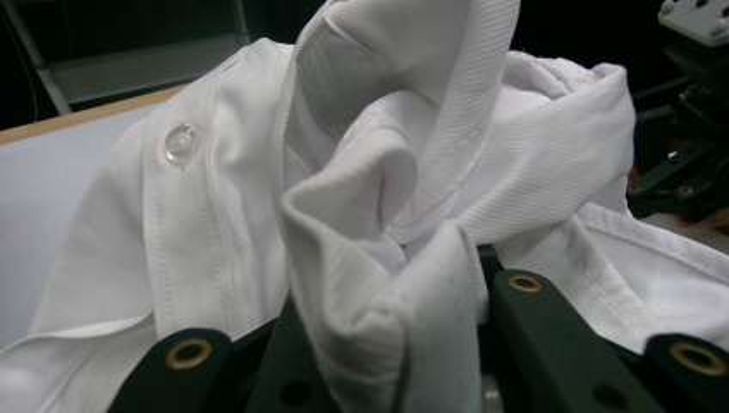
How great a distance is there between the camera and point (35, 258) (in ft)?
0.781

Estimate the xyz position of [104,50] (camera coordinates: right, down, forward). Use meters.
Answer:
(-0.963, -0.577, 1.374)

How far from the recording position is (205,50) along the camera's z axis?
1.567 meters

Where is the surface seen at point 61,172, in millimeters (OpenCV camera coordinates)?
(-256, -28, 313)

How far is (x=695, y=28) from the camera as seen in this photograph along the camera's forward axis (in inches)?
7.55

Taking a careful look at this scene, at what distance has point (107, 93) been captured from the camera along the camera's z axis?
1.434 metres

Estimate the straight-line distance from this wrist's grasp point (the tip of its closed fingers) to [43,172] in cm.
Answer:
34.6

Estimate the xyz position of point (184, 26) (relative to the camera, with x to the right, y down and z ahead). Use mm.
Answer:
(-721, -725, 1497)

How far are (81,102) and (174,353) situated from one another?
1.747 meters

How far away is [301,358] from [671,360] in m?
0.057

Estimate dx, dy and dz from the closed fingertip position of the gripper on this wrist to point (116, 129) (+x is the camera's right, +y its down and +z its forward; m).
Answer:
(-0.261, -0.084, 0.262)

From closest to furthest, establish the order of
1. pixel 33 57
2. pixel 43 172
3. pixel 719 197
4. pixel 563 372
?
pixel 563 372, pixel 719 197, pixel 43 172, pixel 33 57

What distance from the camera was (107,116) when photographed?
406 mm

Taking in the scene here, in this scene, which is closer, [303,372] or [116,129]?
[303,372]

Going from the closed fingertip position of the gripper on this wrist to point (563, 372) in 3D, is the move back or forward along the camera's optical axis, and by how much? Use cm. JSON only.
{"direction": "back", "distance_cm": 6.0}

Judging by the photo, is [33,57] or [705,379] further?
[33,57]

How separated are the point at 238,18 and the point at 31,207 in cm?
157.5

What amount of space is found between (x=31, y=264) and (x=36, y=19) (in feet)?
4.828

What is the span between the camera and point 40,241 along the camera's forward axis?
0.820 feet

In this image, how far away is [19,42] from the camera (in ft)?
4.058

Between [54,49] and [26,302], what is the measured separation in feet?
4.979

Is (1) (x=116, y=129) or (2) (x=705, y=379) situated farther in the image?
(1) (x=116, y=129)

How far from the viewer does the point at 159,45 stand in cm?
147.0

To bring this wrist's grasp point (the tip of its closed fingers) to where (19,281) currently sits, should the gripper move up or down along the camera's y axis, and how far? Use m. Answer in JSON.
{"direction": "down", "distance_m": 0.039}

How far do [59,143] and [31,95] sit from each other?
1.406 metres

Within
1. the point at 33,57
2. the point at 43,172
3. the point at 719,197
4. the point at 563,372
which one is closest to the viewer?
the point at 563,372

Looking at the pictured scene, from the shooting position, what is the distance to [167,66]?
1.505 metres
